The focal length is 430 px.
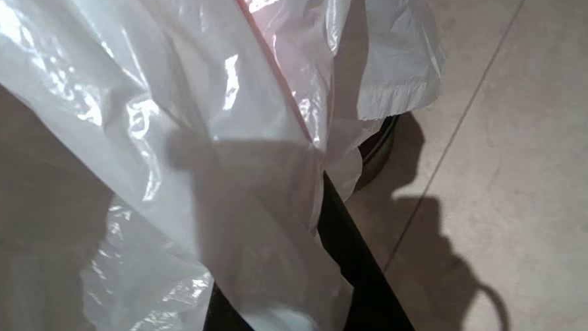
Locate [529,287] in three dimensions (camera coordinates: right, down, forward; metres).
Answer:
(0.274, 0.143, 0.531)

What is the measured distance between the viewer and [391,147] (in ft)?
1.97

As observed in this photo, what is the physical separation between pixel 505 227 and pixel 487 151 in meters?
0.10

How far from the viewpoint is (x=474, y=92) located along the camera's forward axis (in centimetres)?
58.6

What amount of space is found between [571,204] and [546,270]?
8.3 cm

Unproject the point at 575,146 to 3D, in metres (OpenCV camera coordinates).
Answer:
(0.332, -0.023, 0.542)

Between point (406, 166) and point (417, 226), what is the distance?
0.266 feet

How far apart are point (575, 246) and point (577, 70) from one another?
0.700ft

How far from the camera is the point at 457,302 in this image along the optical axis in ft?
1.80

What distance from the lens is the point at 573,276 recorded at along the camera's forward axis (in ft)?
1.71

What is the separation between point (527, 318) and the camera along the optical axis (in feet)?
1.73

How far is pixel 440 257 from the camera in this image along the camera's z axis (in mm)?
563

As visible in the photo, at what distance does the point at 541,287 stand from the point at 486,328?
3.08 inches

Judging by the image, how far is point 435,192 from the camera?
0.58 meters

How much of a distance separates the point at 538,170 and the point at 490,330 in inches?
7.96

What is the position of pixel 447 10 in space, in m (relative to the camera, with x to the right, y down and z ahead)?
(0.212, -0.217, 0.618)

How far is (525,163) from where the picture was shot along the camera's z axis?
0.55 meters

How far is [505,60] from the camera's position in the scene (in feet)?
1.91
